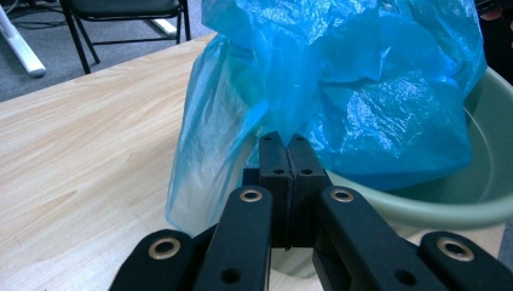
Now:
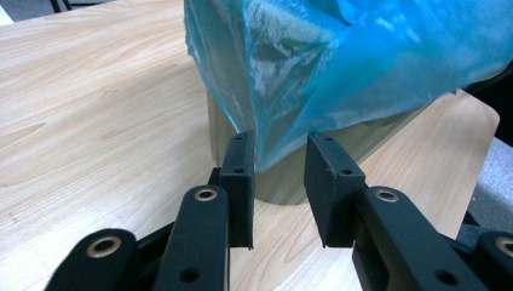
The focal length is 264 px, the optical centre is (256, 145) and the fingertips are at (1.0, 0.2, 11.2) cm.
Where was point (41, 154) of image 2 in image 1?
[74, 224]
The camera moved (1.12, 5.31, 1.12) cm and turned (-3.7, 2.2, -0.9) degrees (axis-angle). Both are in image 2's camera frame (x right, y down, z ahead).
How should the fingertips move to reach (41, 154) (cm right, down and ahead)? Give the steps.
Same point in image 1: (74, 224)
Lens distortion: small
With the camera's turn undone = (74, 224) rotated by (3.7, -2.2, 0.9) degrees = (61, 205)
Shift in y = 205 - 154 = 51 px
Pixels from centre = 205 - 145 = 60 px
Depth = (focal length * move down - pixels from centre * move ahead) / shift = (264 * 5.31 - 60 * 1.12) / 51 = (1401.84 - 67.2) / 51 = 1334.64 / 51 = 26.2 cm
Right of the camera: about -21.6 cm
Down from the camera: about 0.9 cm
From the fingertips = (right, down, depth) - fingertips = (-21.6, 0.9, 26.2) - (1.0, 0.2, 11.2) = (-22.6, 0.7, 15.0) cm
Between the fingers? no
